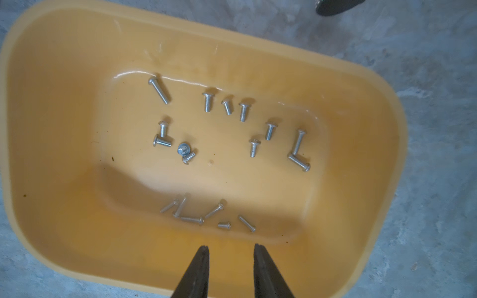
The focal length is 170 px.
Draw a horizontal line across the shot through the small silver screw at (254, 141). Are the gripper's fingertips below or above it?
below
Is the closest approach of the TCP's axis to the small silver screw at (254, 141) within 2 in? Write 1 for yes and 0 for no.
1
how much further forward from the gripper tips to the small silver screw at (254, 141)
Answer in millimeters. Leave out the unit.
89
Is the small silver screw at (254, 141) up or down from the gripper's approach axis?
up
